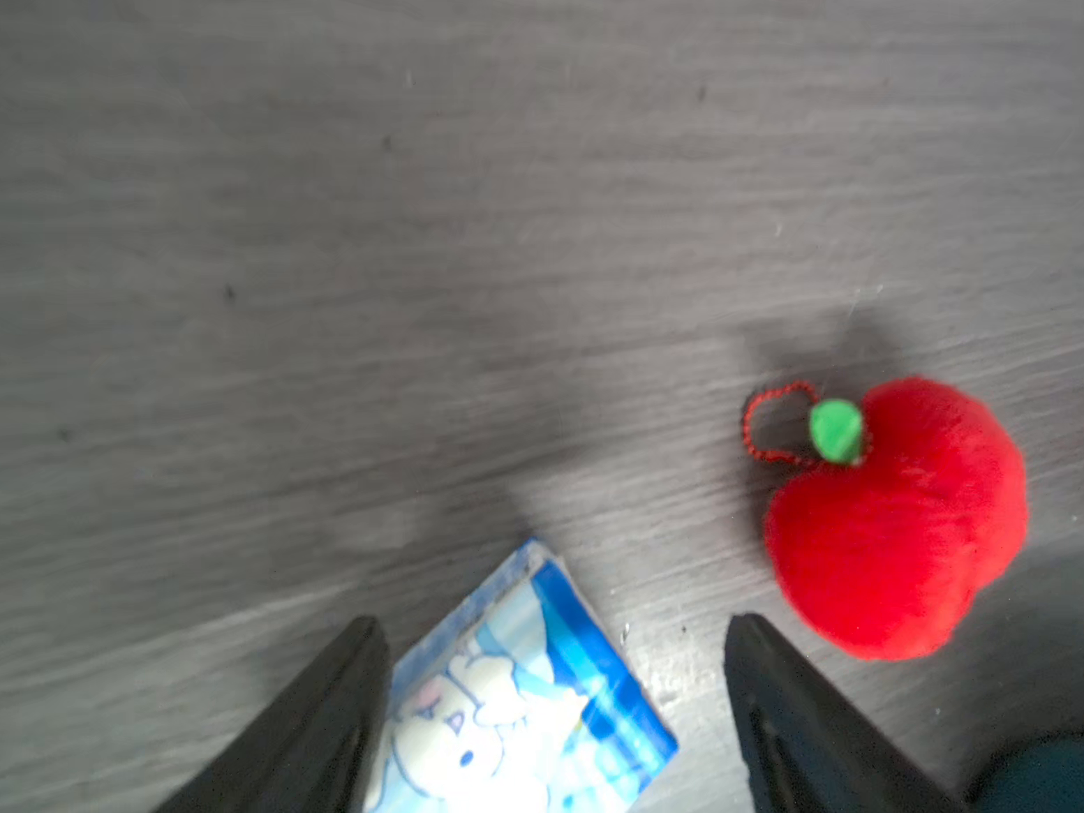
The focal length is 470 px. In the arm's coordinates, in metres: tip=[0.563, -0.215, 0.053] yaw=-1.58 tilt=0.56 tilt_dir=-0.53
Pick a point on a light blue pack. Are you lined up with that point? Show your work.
Light blue pack: at (518, 701)
Spot straight below the gripper: (544, 642)
Error right in the image ≈ -0.006 m
Error up in the image ≈ -0.010 m
Image right, in the arm's axes = (cos(yaw), sin(yaw)) = (cos(-1.58), sin(-1.58)) = (-0.009, -1.000)
Image up, in the arm's axes = (-sin(yaw), cos(yaw)) = (1.000, -0.009)
Move = error right · image right + error up · image up = -0.006 · (-0.009, -1.000) + (-0.010) · (1.000, -0.009) = (-0.010, 0.006) m
Target = tip + move = (0.563, -0.215) + (-0.010, 0.006) = (0.553, -0.209) m
Length of the move = √((-0.010)² + 0.006²) = 0.012 m
Lined up (within 0.02 m)? 0.012 < 0.02, so yes
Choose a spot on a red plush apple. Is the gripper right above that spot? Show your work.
Red plush apple: at (895, 519)
Spot straight below the gripper: (544, 642)
Error right in the image ≈ 0.089 m
Error up in the image ≈ 0.018 m
Image right, in the arm's axes = (cos(yaw), sin(yaw)) = (cos(-1.58), sin(-1.58)) = (-0.009, -1.000)
Image up, in the arm's axes = (-sin(yaw), cos(yaw)) = (1.000, -0.009)
Move = error right · image right + error up · image up = 0.089 · (-0.009, -1.000) + 0.018 · (1.000, -0.009) = (0.017, -0.089) m
Target = tip + move = (0.563, -0.215) + (0.017, -0.089) = (0.580, -0.304) m
Length of the move = √(0.017² + (-0.089)²) = 0.091 m
Lined up (within 0.02 m)? 0.091 ≥ 0.02, so no
